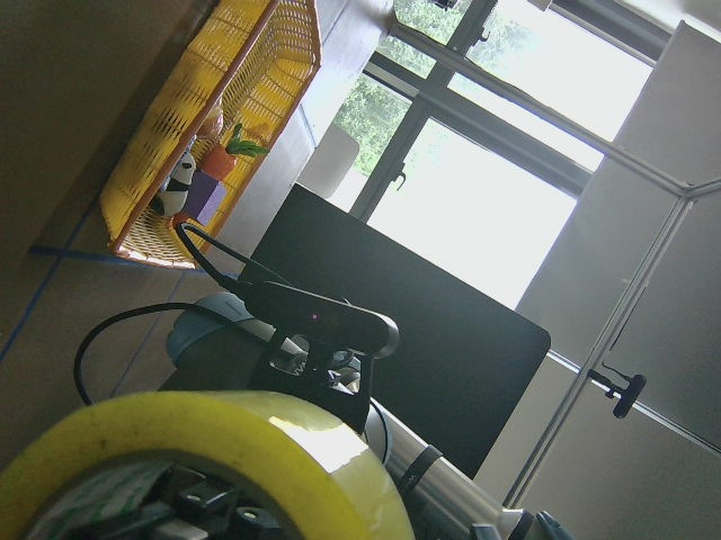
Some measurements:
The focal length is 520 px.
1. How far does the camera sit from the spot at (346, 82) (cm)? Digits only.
133.9
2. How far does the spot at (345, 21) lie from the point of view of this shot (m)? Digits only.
1.063
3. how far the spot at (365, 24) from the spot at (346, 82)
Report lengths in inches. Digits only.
6.6
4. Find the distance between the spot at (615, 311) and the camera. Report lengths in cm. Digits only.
136.7
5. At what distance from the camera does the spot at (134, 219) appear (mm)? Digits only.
554
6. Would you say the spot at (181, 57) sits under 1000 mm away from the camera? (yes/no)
Yes
